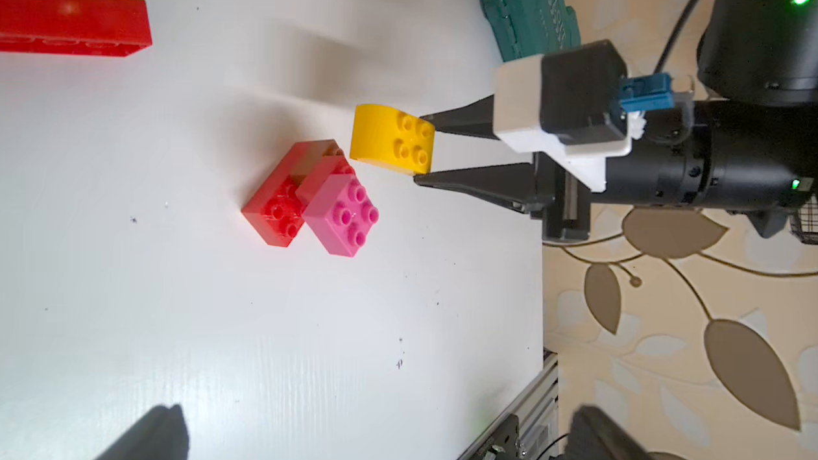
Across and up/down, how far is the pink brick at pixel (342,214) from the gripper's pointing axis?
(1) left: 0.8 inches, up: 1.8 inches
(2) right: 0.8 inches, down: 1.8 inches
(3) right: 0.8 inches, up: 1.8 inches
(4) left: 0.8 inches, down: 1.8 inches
4
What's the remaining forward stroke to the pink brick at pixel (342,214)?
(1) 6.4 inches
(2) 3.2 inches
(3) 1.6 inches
1
